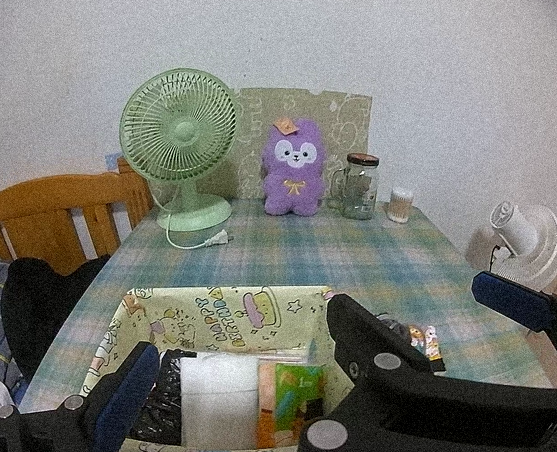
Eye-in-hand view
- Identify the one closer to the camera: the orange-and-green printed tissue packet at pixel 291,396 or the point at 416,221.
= orange-and-green printed tissue packet at pixel 291,396
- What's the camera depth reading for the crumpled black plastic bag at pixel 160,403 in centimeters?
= 18.0
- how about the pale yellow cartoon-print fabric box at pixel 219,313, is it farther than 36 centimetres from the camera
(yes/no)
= no
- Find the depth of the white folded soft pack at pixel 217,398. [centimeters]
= 17.7
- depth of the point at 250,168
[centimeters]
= 68.8
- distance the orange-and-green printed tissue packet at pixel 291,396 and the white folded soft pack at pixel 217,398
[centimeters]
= 5.7
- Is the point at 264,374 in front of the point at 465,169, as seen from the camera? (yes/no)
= yes
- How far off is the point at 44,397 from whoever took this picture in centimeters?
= 18.9
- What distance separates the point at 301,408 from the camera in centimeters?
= 18.2
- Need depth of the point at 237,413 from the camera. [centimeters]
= 17.3
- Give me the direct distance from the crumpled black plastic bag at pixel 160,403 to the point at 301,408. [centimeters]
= 11.8
